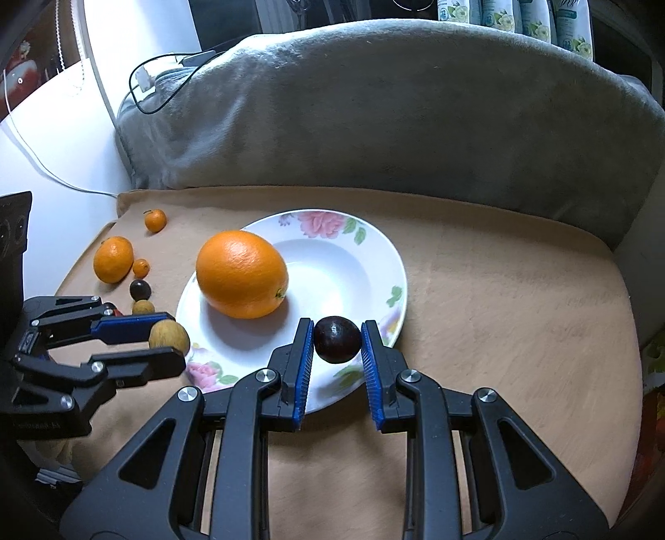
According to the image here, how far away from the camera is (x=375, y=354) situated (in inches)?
3.61

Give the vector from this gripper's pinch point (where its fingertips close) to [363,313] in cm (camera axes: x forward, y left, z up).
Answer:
(4.1, -1.8, 0.2)

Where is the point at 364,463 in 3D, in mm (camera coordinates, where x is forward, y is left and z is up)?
(114, -17, -117)

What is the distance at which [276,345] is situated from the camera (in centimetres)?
17.7

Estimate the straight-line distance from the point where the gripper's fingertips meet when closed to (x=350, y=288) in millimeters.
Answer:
65

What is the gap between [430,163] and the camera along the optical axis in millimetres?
214

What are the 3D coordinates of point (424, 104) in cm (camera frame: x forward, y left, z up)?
(17.3, -7.4, 13.0)

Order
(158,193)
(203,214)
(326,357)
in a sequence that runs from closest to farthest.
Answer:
(326,357) → (203,214) → (158,193)

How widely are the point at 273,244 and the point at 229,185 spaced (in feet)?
0.502

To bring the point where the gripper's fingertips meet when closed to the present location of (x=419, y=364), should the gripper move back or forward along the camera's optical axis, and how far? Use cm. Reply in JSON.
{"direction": "forward", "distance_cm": 2.2}

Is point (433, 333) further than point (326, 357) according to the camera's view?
Yes

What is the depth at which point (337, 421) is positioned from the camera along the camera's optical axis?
13.5 cm

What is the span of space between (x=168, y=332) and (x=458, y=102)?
259 millimetres

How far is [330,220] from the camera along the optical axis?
0.223 m

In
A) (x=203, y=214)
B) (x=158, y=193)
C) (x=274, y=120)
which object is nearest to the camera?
(x=274, y=120)

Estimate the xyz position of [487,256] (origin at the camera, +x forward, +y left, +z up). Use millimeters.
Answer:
(192, -131, 5)

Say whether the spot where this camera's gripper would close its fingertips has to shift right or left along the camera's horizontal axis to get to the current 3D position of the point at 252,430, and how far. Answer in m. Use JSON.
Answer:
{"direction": "left", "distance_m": 0.023}

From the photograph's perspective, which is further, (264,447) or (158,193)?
(158,193)

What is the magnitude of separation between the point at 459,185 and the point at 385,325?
6.26 inches

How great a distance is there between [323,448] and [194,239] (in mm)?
277

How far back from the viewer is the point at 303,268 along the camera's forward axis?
0.217 metres

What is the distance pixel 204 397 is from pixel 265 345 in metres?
0.109

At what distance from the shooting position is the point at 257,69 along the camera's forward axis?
0.185 metres

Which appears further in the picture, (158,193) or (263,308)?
(158,193)

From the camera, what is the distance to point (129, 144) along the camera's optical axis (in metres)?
0.351

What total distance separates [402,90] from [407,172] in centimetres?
8.1

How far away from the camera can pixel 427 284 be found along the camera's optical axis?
190 millimetres
